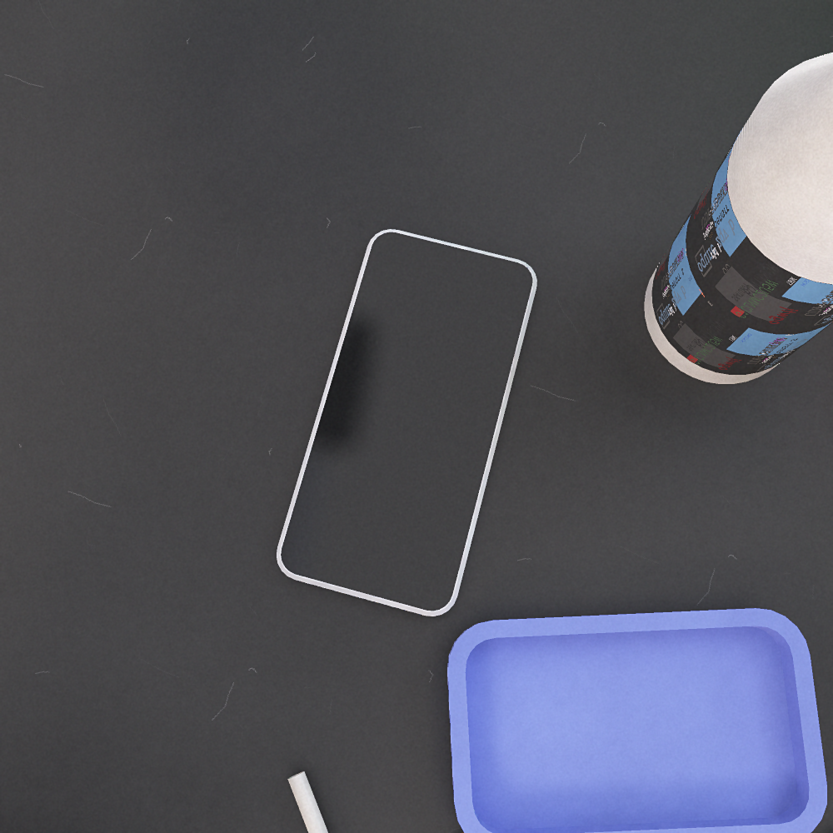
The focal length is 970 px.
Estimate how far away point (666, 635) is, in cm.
37.6
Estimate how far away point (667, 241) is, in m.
0.417
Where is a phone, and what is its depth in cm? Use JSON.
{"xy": [408, 423], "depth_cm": 39.3}
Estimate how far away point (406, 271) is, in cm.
40.7
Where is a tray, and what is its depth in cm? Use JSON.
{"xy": [635, 725], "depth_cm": 36.9}
